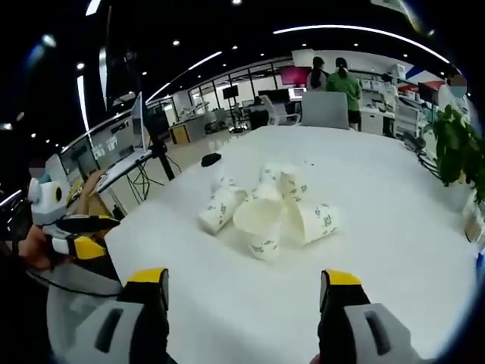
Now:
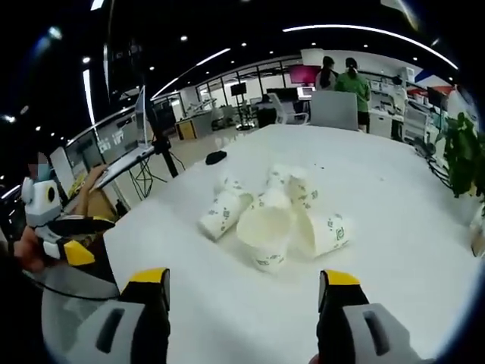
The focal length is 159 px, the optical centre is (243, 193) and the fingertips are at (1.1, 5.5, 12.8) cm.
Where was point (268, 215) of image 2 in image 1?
[261, 206]
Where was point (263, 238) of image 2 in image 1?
[257, 226]
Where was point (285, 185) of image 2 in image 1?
[277, 181]
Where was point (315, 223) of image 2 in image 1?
[305, 214]
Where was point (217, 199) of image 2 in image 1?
[214, 196]
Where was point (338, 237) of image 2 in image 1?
[326, 224]
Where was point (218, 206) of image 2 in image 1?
[215, 202]
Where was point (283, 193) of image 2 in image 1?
[275, 189]
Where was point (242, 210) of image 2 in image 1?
[237, 205]
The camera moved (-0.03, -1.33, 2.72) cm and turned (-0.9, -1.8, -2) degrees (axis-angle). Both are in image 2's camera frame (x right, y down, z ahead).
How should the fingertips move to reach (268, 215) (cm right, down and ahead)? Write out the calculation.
Match in image 1: (261, 206)
Lens distortion: small
With the camera's turn undone = (261, 206) rotated by (0.9, 1.8, 2) degrees = (266, 204)
Shift in y = 204 - 215 = -11 px
Pixels from centre = 204 - 193 = 11 px
Depth = (focal length × move down - pixels from centre × move ahead) / shift = (159 × (-1.33) - 11 × 2.72) / (-11) = (-211.47 - 29.92) / (-11) = -241.39 / (-11) = 21.9 cm
Right of the camera = (x - centre x) × depth / focal length = (268 - 243) × 21.9 / 159 = 3.4 cm
Down from the camera = (y - centre y) × depth / focal length = (215 - 193) × 21.9 / 159 = 3.0 cm
Offset = (right, down, depth) - fingertips = (3.4, 3.0, 21.9) - (1.1, 5.5, 12.8) = (2.3, -2.5, 9.1) cm
Would closing now pinch that exact spot? no
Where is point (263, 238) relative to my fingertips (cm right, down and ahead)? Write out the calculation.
Match in image 1: (257, 226)
Lens distortion: too large to triangulate
Depth by eye ≈ 19.4 cm
Right of the camera ≈ 2.4 cm
Down from the camera ≈ 5.7 cm
Offset = (right, down, depth) - fingertips = (2.4, 5.7, 19.4) - (1.1, 5.5, 12.8) = (1.3, 0.2, 6.6) cm
Would closing now pinch that exact spot? no
